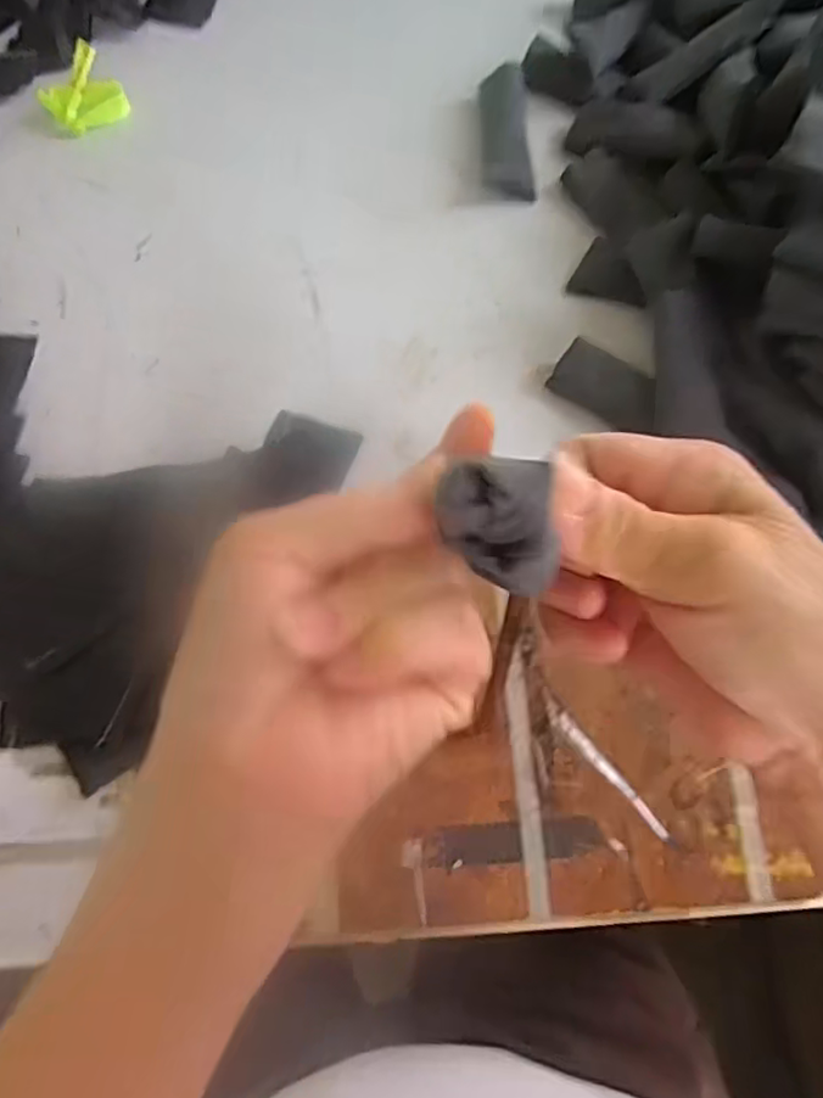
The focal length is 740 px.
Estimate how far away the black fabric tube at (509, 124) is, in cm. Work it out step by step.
Edge pixels: (503, 64), (517, 201)
Real size ≈ 9.8 cm
Size in the image = sqrt((517 - 503)^2 + (201 - 64)^2) = 138 px
Distance from the camera = focal length * real size / size in the image = 740 * 9.8 / 138 = 52.6 cm
